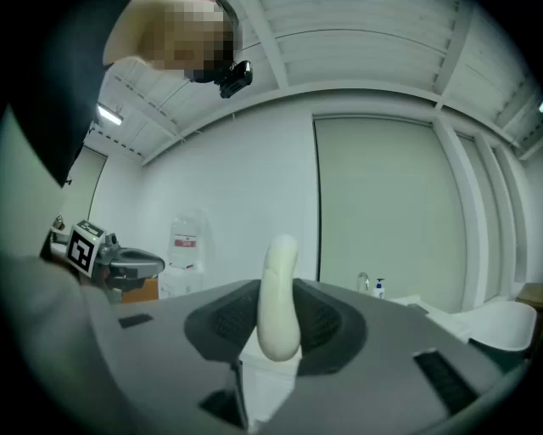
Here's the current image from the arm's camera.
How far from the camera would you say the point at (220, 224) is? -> Roughly 42.7 inches
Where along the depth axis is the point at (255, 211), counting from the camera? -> Roughly 39.1 inches
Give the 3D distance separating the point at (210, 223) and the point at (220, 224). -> Roughly 4.8 inches
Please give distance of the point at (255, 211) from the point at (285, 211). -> Roughly 9.4 inches
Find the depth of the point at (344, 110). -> Roughly 41.8 inches
